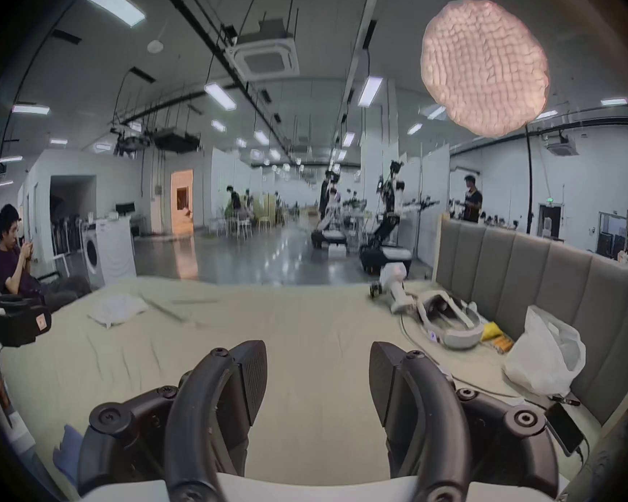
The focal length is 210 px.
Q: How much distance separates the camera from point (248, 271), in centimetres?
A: approximately 284.6 centimetres
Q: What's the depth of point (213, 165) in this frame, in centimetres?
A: approximately 624.3 centimetres
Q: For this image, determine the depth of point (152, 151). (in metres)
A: approximately 5.310 metres
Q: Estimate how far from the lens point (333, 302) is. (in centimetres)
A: approximately 85.9 centimetres
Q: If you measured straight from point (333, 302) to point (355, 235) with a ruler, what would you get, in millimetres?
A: approximately 3707 millimetres
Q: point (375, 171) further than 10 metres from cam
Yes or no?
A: no
